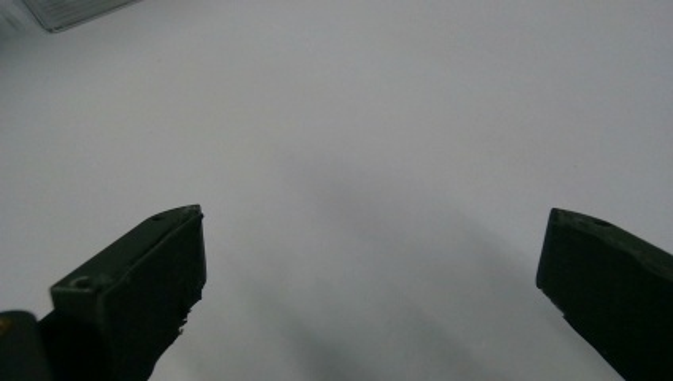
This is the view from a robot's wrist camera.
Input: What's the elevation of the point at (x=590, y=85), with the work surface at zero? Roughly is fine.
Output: 0 inches.
